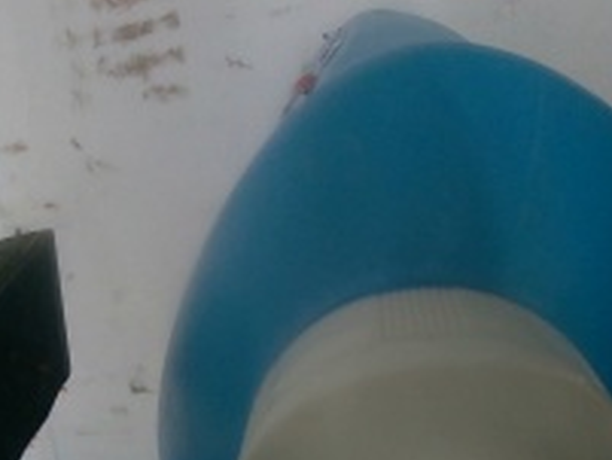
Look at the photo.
### what is distance of the blue bottle @ (x=433, y=230) to the camera
(A) 10.9cm (B) 6.5cm
(B)

### What's the depth to point (x=549, y=269)?
(A) 3.9cm (B) 2.5cm (C) 6.1cm
(C)

### Which is further into the scene, point (x=357, y=147) or point (x=105, y=327)?
(A) point (x=357, y=147) (B) point (x=105, y=327)
(B)

